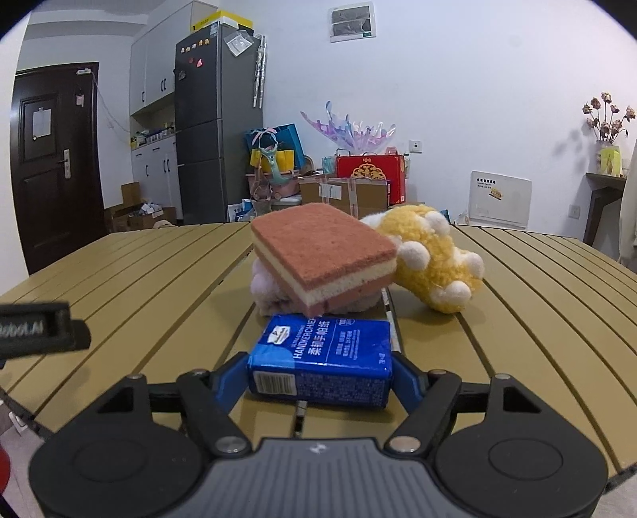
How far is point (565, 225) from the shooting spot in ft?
4.759

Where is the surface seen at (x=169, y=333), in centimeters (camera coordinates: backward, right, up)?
(-22.3, -12.5, -3.8)

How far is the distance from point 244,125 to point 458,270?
7.457 feet

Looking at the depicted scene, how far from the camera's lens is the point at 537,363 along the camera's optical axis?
0.164 meters

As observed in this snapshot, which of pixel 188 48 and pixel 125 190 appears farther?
pixel 125 190

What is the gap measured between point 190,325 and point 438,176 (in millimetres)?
1956

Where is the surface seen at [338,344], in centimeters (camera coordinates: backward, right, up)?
(-14.0, 0.9, -2.7)

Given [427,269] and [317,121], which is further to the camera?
[317,121]

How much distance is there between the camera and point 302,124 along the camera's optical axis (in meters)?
1.994

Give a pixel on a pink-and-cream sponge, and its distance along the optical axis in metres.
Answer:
[327,250], 0.185 metres

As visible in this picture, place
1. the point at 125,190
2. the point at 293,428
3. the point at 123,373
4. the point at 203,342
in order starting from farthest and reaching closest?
the point at 125,190 > the point at 203,342 > the point at 123,373 > the point at 293,428

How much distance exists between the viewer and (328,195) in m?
1.544

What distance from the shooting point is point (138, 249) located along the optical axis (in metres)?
0.467

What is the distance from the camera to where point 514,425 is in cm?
5.5

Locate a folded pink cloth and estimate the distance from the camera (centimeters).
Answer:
(270, 295), 22.2 centimeters

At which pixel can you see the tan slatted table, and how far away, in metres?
(537, 299), 0.249 metres

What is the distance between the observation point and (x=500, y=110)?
1.399 meters

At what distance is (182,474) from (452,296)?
0.210 metres

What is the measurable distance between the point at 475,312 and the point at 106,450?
0.265 m

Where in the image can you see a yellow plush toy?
(433,259)

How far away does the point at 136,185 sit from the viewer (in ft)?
9.055
